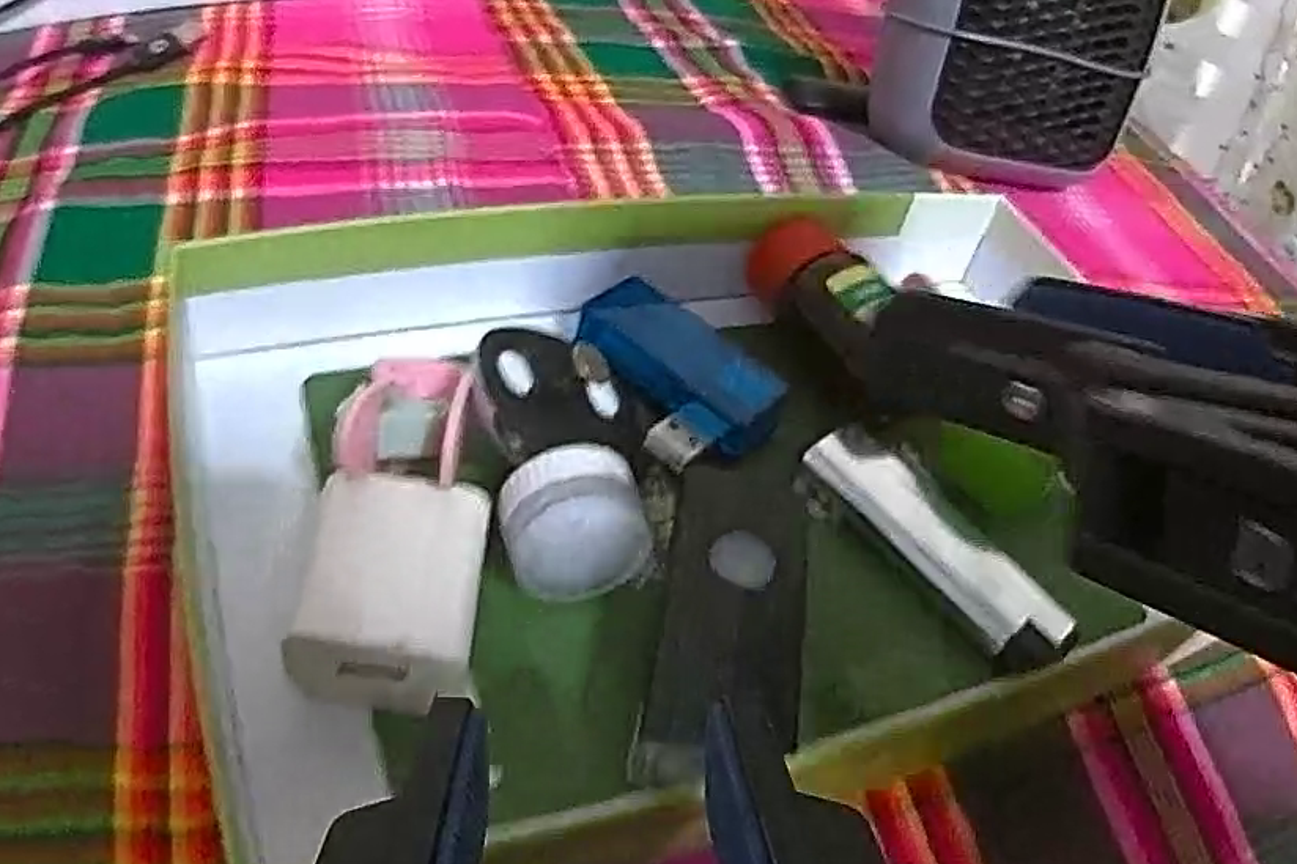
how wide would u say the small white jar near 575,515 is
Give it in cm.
Roughly 2.7 centimetres

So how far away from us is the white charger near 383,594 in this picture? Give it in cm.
Roughly 16.3 centimetres

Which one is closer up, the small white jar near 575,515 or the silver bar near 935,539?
The small white jar

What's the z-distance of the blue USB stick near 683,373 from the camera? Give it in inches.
Roughly 8.7 inches

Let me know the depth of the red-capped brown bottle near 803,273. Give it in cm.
Roughly 23.7 centimetres

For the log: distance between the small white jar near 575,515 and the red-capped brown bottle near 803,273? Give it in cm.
Roughly 10.0 centimetres

